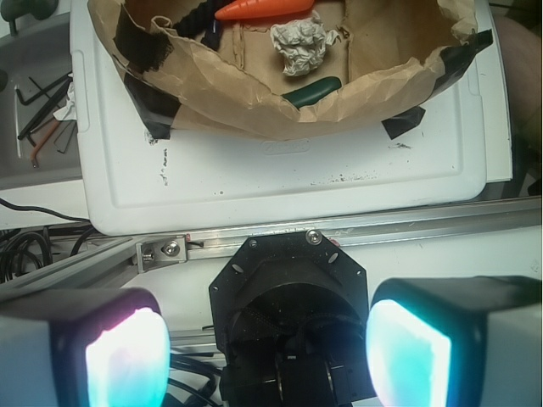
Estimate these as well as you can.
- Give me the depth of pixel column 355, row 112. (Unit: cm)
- 15.8 centimeters
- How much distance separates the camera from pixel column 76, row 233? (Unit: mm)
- 328 millimeters
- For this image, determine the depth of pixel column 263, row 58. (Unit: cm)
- 26.4 centimeters
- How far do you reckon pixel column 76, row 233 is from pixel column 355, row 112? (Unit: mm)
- 334 millimeters
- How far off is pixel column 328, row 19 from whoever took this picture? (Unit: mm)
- 256 millimeters
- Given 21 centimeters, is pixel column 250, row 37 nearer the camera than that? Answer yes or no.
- No
